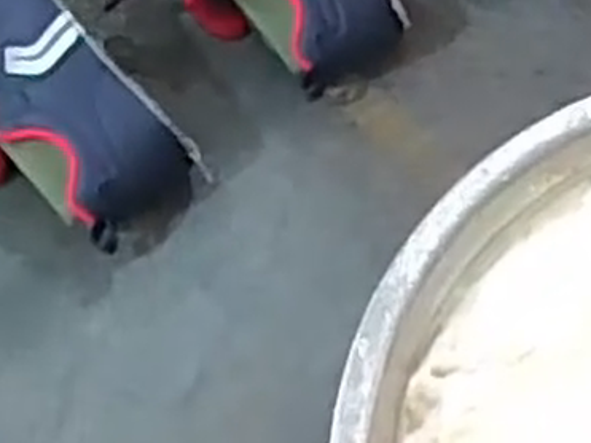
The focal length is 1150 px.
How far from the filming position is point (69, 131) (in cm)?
62.0

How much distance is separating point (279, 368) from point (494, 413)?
0.548ft

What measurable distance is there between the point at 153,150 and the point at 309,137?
91mm

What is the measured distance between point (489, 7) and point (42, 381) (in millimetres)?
337

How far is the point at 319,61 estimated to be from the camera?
64.5 centimetres

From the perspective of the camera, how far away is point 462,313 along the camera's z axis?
45.9cm

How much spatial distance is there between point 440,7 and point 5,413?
339 millimetres

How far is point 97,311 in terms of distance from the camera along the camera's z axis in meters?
0.62

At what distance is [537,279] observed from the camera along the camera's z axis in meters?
0.46

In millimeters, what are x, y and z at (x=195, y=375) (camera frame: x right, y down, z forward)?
(-48, 76, 592)

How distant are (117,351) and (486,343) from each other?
22.6 cm

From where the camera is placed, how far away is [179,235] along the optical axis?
2.094ft

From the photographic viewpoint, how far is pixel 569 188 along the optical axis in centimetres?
47.7

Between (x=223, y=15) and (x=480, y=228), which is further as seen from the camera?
(x=223, y=15)

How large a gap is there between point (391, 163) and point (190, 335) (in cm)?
14.1

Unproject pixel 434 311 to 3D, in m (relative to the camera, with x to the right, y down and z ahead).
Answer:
(0.055, 0.035, 0.449)

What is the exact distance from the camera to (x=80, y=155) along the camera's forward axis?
0.61 m

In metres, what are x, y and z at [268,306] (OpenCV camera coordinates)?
(-0.013, 0.043, 0.603)

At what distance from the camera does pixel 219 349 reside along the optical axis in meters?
0.60
